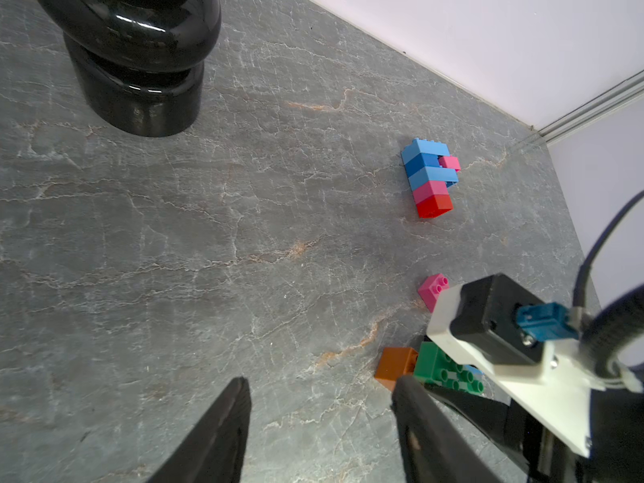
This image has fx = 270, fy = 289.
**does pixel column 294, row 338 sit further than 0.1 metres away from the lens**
yes

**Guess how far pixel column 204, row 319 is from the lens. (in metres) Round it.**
Roughly 0.22 metres from the viewpoint.

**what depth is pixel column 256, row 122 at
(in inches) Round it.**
11 inches or so.

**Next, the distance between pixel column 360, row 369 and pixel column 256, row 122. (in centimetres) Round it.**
It comes to 26 centimetres.

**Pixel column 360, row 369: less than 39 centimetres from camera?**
yes

